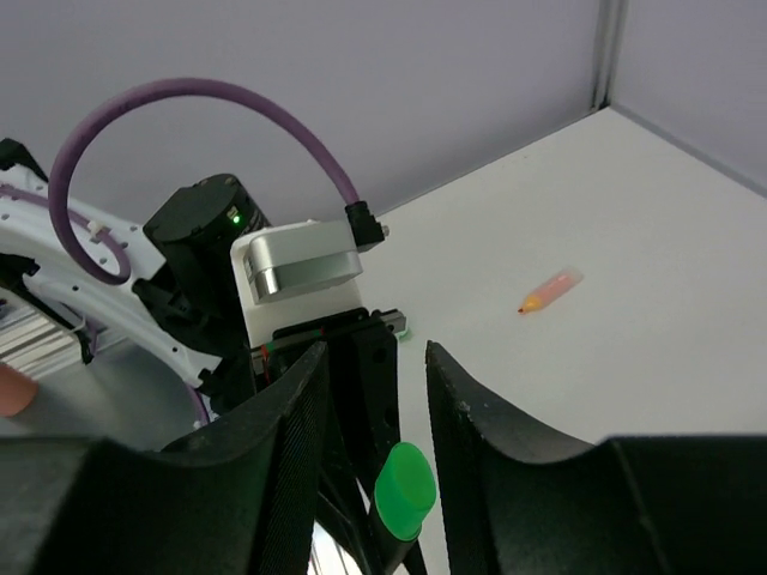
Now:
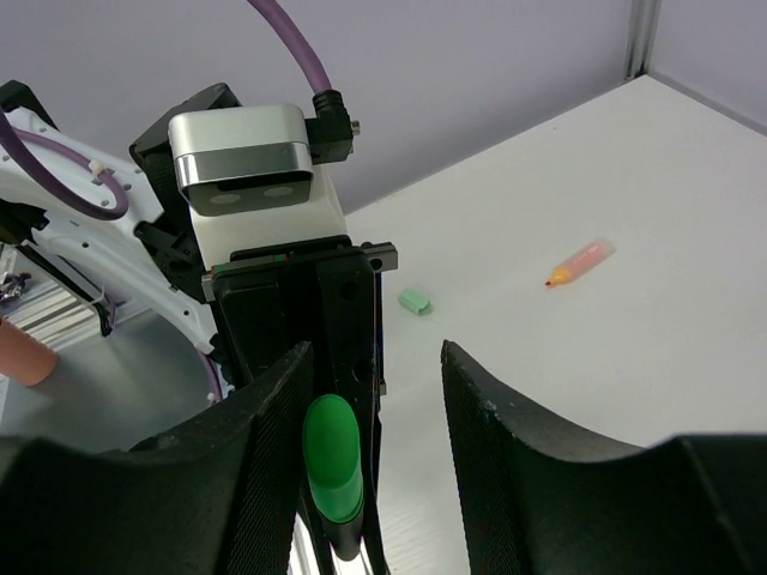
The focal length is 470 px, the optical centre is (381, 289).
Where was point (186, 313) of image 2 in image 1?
[174, 349]
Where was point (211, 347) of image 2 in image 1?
[200, 382]
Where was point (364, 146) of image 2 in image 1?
hidden
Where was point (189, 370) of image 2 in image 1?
[175, 401]
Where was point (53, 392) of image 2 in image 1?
[33, 422]
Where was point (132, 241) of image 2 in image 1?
[129, 296]
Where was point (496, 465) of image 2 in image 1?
on the gripper
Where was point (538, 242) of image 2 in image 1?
[511, 270]
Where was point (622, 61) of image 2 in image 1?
[587, 92]
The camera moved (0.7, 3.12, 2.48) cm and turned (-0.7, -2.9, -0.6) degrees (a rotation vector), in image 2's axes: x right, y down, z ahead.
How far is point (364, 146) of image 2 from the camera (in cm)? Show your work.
Same point in image 1: hidden, so can't triangulate
Estimated depth: about 76.3 cm
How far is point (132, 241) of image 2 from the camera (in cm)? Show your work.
Same point in image 1: (129, 296)
Lens distortion: small
Without the rotation = (129, 296) rotated by (0.7, 2.9, 0.6) degrees = (159, 288)
Parallax in y = 288 - 241 = 47 px
Pixels from centre = 288 - 289 = -1 px
Depth = (focal length * move down - pixels from centre * move ahead) / parallax = (470 * 3.12 - (-1) * 2.48) / 47 = (1466.4 - (-2.48)) / 47 = 1468.88 / 47 = 31.3 cm
